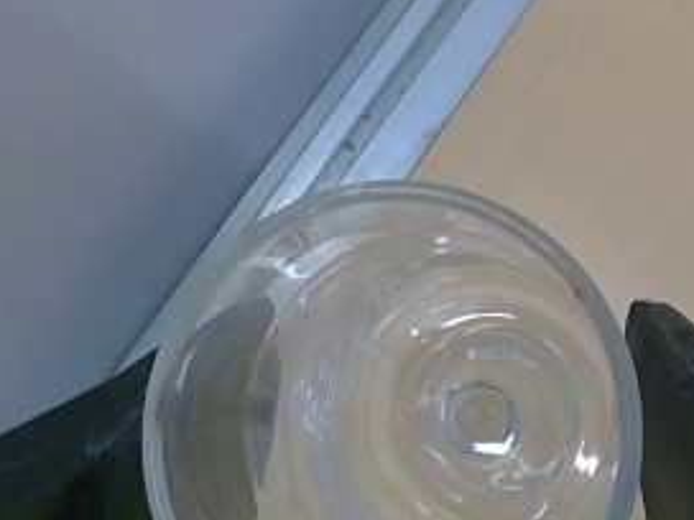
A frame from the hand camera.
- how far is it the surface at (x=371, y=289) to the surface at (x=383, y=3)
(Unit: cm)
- About 28.8 cm.
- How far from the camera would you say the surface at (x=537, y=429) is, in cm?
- About 12.4 cm.
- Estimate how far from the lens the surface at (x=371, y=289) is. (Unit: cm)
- About 12.6 cm.
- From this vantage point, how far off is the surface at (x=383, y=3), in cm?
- About 39.4 cm.
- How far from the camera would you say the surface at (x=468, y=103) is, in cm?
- About 35.3 cm.
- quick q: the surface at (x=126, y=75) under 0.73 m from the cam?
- Yes.
